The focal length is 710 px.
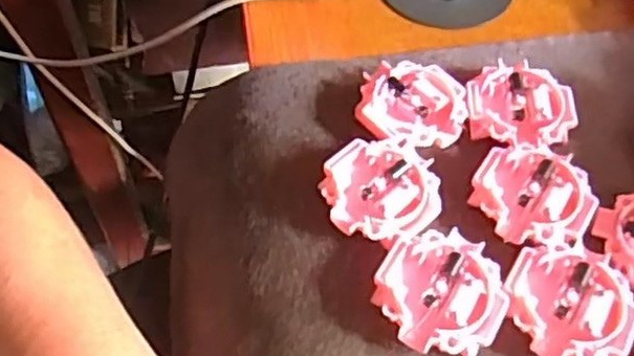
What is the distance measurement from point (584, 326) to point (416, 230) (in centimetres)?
7.7

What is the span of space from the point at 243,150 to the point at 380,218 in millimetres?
85

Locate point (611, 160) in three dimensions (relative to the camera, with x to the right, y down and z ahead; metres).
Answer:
(0.148, -0.009, 0.364)

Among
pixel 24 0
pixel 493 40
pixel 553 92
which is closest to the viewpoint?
pixel 553 92

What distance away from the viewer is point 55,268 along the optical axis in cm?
29.6

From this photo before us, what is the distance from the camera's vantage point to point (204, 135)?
384mm

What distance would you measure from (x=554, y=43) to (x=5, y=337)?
318mm

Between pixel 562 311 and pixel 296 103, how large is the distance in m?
0.162

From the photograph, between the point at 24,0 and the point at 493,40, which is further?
the point at 24,0

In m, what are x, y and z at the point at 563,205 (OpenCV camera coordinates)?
(0.110, 0.012, 0.324)

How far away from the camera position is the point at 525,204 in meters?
0.328

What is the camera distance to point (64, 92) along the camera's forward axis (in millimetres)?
627

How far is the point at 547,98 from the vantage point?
1.186ft

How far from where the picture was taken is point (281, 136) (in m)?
0.357

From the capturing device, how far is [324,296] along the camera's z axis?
1.021ft

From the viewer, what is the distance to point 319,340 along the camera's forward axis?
30.0cm

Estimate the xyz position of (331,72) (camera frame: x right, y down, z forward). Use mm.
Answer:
(8, -58, 381)

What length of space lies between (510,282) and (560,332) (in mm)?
27

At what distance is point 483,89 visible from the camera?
0.369 meters

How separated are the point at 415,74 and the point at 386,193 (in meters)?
0.074

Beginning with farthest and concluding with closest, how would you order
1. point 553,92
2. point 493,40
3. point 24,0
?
point 24,0 → point 493,40 → point 553,92
